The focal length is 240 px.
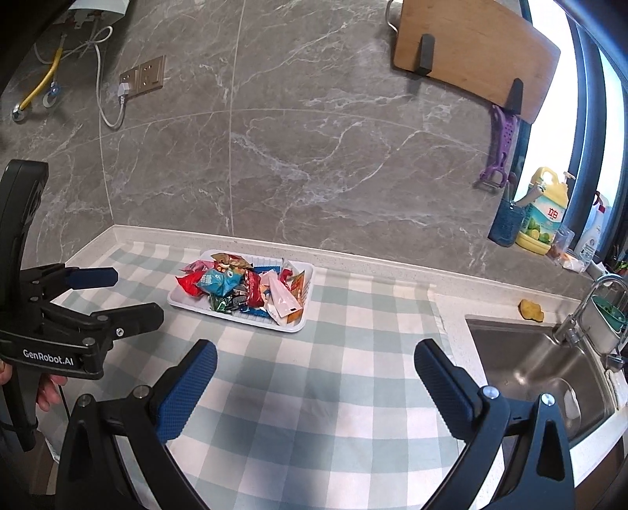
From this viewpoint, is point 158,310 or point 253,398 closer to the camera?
point 158,310

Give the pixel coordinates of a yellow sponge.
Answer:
(531,309)

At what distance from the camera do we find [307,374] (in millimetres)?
347

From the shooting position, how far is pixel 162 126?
398 mm

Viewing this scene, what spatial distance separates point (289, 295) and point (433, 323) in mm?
302

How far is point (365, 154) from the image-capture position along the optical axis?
41.0cm

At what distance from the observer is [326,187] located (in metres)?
0.459

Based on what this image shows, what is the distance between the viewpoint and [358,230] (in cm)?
50.4

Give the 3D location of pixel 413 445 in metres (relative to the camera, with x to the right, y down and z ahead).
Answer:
(0.138, 0.246, 0.251)

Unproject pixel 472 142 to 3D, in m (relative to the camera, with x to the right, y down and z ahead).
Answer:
(0.315, -0.257, 0.352)

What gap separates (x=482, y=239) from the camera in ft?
1.524

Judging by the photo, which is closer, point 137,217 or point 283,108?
point 283,108

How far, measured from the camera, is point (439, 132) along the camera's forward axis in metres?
0.358

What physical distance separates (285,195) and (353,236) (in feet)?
0.559

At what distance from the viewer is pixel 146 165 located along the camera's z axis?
0.456 metres

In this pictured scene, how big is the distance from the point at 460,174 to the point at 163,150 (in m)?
0.664

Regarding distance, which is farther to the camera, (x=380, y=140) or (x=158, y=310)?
(x=380, y=140)

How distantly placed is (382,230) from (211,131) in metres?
0.425
